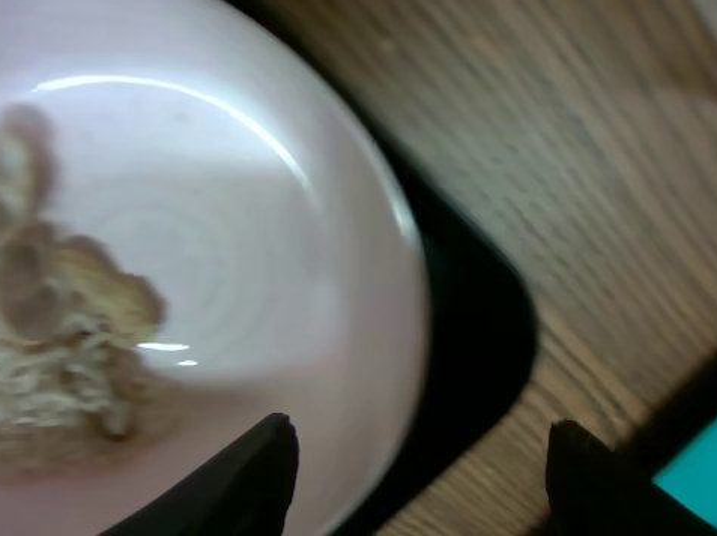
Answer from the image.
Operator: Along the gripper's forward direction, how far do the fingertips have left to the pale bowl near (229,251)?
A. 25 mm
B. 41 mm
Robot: B
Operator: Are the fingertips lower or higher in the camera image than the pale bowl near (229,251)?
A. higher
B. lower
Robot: B
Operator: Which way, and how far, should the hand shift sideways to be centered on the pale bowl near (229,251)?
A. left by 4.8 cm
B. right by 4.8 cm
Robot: A
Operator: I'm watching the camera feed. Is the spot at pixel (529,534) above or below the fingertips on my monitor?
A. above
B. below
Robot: B
